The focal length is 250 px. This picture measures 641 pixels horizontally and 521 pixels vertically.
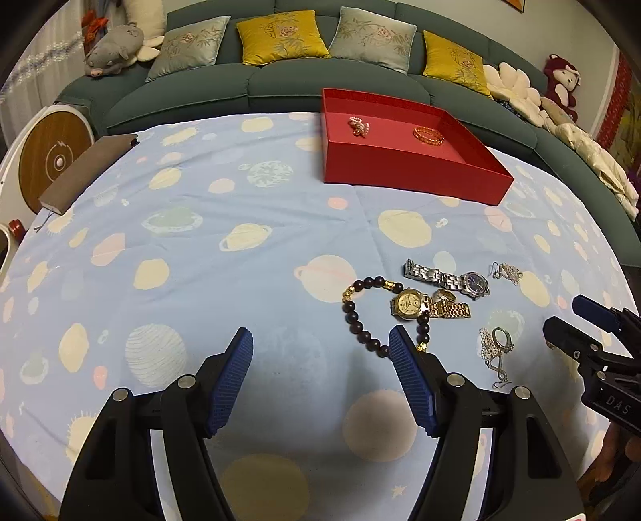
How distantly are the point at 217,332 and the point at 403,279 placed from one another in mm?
142

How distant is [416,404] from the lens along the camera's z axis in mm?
77

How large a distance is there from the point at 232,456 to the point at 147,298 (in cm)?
13.0

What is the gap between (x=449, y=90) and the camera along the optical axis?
2.553ft

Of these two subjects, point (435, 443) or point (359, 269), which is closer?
point (435, 443)

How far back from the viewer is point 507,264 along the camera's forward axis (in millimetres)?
208

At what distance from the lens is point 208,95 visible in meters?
0.681

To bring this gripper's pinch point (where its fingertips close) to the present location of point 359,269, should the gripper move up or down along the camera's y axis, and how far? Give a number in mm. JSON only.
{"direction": "up", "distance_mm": 34}

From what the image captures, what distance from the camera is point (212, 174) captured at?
0.832 ft

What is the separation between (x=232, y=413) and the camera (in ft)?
0.401

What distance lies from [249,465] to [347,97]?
49.3 cm

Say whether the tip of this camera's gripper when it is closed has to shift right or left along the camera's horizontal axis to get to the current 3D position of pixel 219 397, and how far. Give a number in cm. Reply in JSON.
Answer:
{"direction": "left", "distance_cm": 3.5}

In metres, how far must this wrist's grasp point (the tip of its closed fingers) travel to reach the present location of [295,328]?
0.033

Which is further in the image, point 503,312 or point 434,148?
point 434,148

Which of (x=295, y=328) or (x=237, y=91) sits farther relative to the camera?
(x=237, y=91)

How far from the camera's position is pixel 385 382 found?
14.1 cm

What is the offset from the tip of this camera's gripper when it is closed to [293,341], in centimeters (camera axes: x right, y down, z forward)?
(-1.8, 1.1, 2.3)

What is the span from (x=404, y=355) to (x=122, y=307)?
201 mm

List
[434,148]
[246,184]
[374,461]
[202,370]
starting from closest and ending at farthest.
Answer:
[202,370] < [374,461] < [246,184] < [434,148]

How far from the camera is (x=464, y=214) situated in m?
0.246

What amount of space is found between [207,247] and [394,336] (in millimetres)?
160

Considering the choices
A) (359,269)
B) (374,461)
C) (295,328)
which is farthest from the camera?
(359,269)

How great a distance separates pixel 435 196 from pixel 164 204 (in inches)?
11.85

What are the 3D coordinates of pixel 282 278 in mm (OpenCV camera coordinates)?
(-29, 6, 180)

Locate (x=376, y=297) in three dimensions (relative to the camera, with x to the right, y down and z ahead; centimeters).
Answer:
(4.0, 2.1, 17.7)

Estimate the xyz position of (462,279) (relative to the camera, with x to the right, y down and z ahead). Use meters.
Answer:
(0.120, 0.009, 0.188)

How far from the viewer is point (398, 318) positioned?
16.8cm
